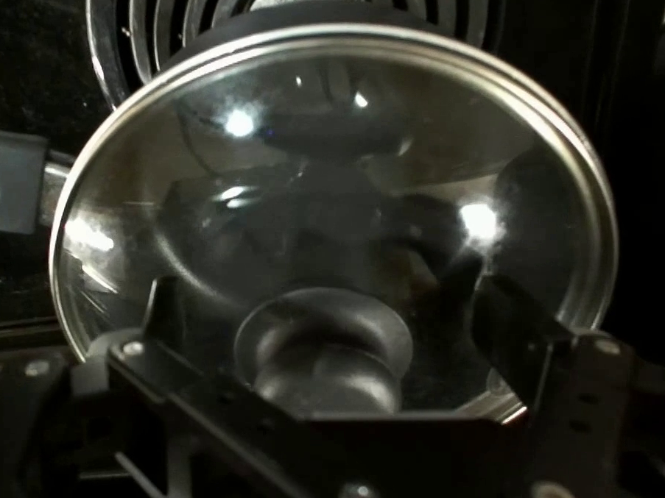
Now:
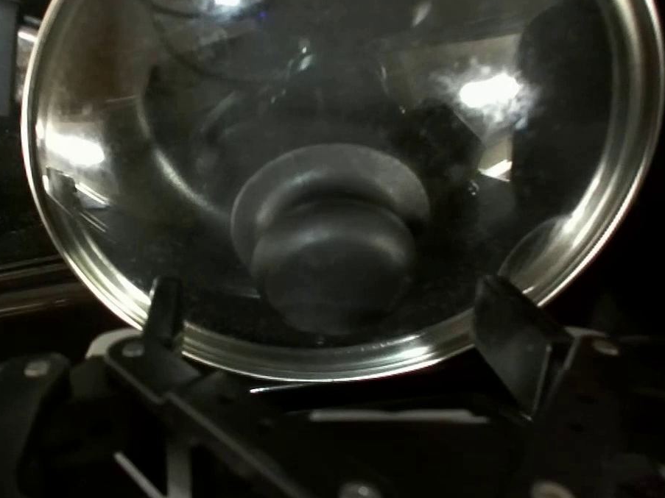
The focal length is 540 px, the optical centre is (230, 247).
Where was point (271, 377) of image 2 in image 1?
hidden
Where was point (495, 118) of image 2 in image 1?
[481, 244]
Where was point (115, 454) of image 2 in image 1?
on the gripper
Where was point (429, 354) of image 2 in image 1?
hidden
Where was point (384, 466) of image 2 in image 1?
on the gripper
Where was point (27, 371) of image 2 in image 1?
on the gripper
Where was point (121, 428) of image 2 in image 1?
on the gripper
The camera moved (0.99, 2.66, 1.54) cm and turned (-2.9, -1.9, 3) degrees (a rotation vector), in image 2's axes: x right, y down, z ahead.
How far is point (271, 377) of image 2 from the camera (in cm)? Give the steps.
Same point in image 1: hidden, so can't triangulate
Depth ~ 22.6 cm
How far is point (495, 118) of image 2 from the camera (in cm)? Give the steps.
Same point in image 1: (481, 244)
Lens distortion: small
Corrected for the turn = (481, 244) rotated by (2.9, 1.9, -3) degrees = (502, 203)
Parallax in y = 203 - 118 = 85 px
Pixels from centre = 203 - 247 = -44 px
Depth = (focal length * move down - pixels from centre * move ahead) / parallax = (540 * 2.66 - (-44) * 1.54) / 85 = (1436.4 - (-67.76)) / 85 = 1504.16 / 85 = 17.7 cm
